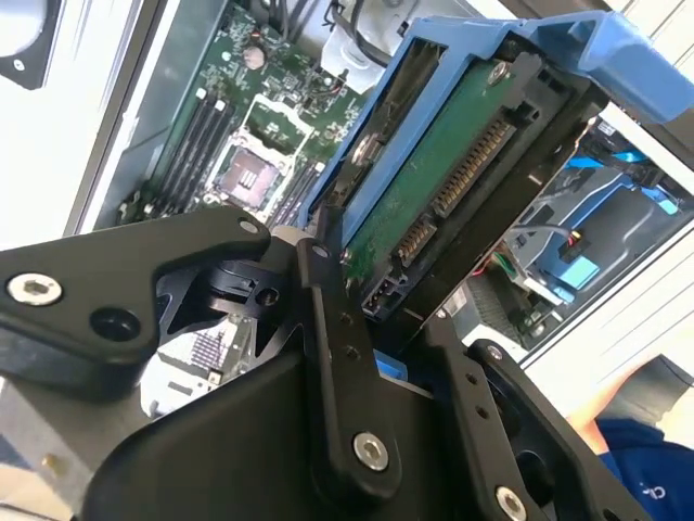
- Estimate the camera's range to point 554,473. Measure in cm.
- 9.2 centimeters
- Estimate the camera's range to point 337,282. Measure in cm.
- 10.4 centimeters
- Estimate the camera's range to point 590,348. Measure in cm.
- 40.7 centimeters
- Estimate the camera's range to point 34,281. Measure in cm.
- 6.6 centimeters
- Estimate the camera's range to point 410,122. Measure in cm.
- 13.6 centimeters
